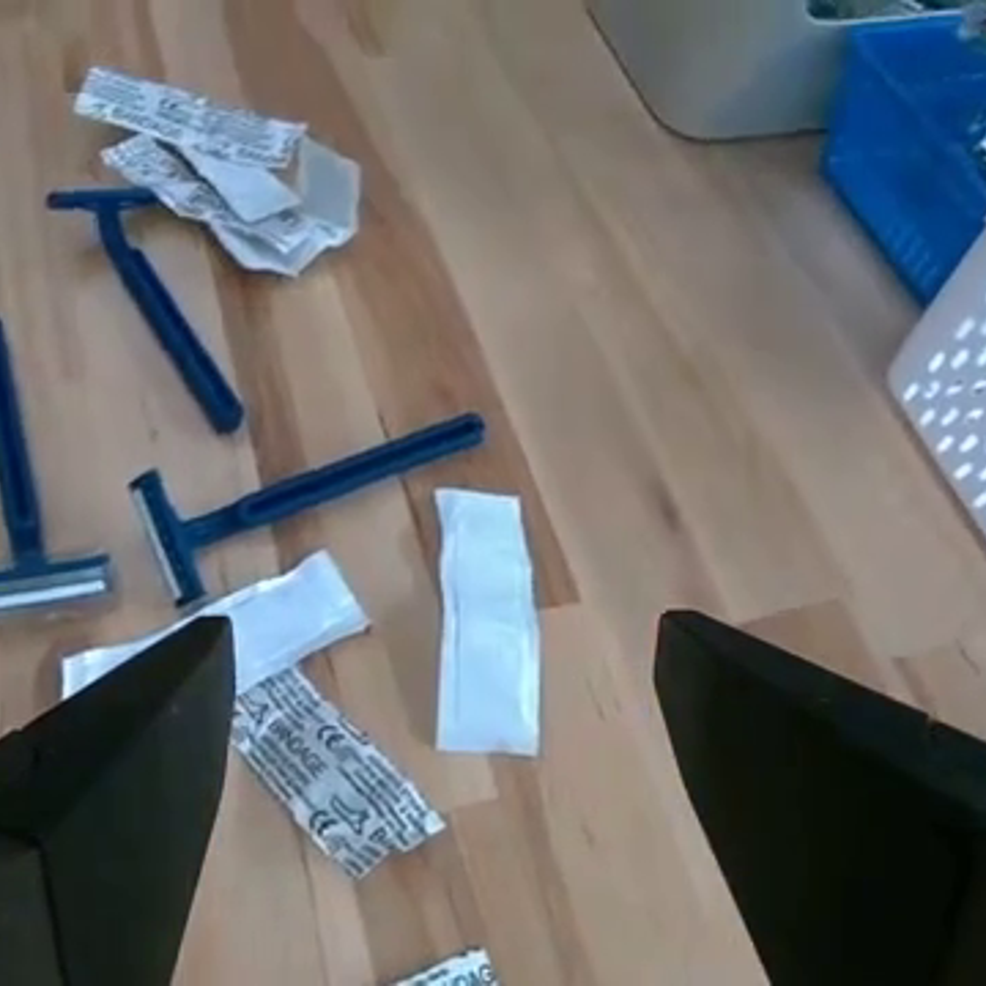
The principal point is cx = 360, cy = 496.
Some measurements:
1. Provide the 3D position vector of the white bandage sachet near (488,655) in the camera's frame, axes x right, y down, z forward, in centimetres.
(3.2, 4.7, 25.3)
